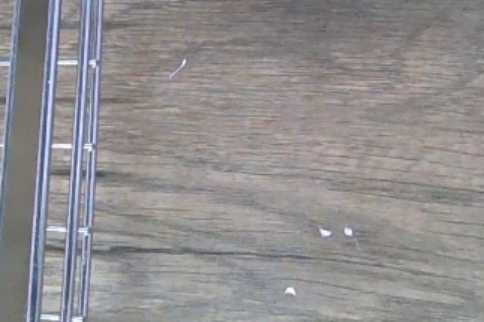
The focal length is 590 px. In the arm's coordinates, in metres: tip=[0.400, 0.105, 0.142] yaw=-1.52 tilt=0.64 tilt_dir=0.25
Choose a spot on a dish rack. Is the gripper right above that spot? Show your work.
Dish rack: pixel (48, 71)
Where the gripper would land: (277, 241)
Error right in the picture ≈ -0.043 m
Error up in the picture ≈ 0.043 m
Picture right, in the arm's axes = (cos(yaw), sin(yaw)) = (cos(-1.52), sin(-1.52)) = (0.051, -0.999)
Picture up, in the arm's axes = (-sin(yaw), cos(yaw)) = (0.999, 0.051)
Move = error right × picture right + error up × picture up = -0.043 × (0.051, -0.999) + 0.043 × (0.999, 0.051) = (0.041, 0.045) m
Goal = tip + move = (0.400, 0.105) + (0.041, 0.045) = (0.441, 0.150) m
Length of the move = √(0.041² + 0.045²) = 0.061 m
Lined up (within 0.02 m)? 0.061 ≥ 0.02, so no
